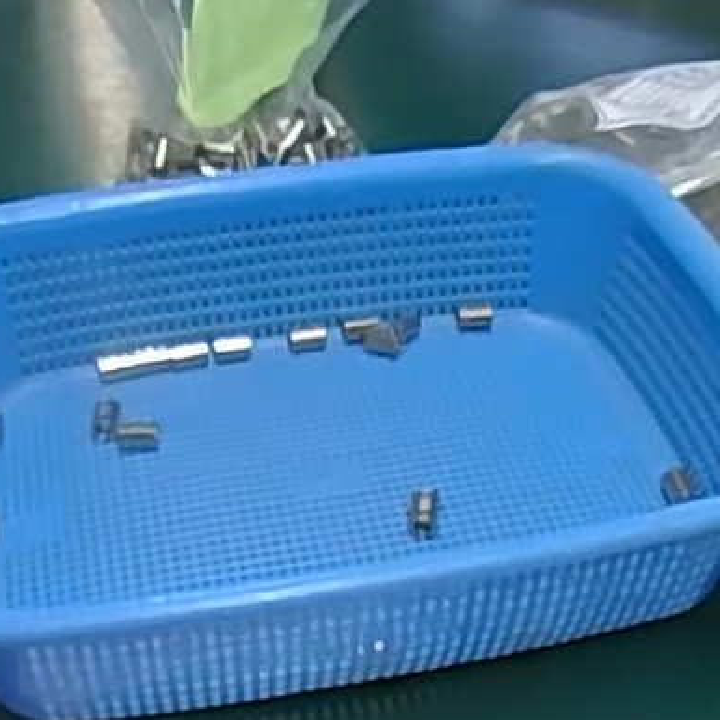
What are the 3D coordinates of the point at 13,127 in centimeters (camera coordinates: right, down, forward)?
(-18.6, -12.4, 68.0)

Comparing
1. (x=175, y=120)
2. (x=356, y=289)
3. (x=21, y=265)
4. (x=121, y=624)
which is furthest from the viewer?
(x=175, y=120)

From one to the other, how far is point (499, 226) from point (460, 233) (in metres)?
0.016

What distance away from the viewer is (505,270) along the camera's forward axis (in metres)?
0.516

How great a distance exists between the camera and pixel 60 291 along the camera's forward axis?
477mm

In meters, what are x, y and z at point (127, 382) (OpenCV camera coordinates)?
(-0.092, 0.009, 0.491)

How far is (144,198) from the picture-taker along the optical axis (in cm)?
47.4

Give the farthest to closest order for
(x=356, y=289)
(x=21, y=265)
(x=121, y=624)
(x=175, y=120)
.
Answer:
(x=175, y=120) > (x=356, y=289) > (x=21, y=265) > (x=121, y=624)

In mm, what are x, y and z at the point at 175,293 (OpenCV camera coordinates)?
(-73, -26, 496)

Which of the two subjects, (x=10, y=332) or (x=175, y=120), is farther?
(x=175, y=120)

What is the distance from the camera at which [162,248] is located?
48.3cm

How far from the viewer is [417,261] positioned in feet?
1.680

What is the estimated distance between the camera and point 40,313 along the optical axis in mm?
480

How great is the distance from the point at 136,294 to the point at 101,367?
1.26 inches

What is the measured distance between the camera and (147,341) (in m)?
0.498

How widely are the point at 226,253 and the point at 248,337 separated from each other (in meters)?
0.038

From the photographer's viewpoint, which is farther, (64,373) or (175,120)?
(175,120)

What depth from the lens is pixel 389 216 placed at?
500 millimetres

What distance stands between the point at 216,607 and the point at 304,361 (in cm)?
20.1

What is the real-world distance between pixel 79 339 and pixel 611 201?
213 millimetres

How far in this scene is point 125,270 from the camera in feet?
1.586

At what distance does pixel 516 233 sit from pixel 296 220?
0.088 meters

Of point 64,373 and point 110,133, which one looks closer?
point 64,373
